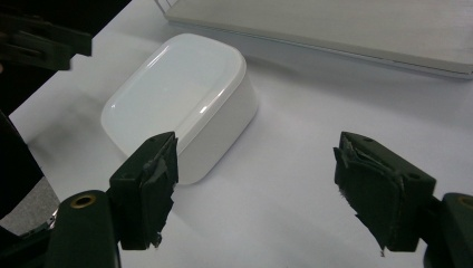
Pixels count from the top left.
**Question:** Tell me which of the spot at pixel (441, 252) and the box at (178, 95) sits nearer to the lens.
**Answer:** spot at pixel (441, 252)

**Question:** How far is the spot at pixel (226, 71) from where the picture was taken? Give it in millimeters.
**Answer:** 191

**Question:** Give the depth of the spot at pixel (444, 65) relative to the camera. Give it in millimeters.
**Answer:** 186

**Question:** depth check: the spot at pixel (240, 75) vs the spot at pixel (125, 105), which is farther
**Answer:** spot at pixel (125, 105)

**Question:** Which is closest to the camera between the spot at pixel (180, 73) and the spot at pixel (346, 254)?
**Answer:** spot at pixel (346, 254)

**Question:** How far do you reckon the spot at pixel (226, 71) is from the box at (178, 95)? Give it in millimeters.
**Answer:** 45

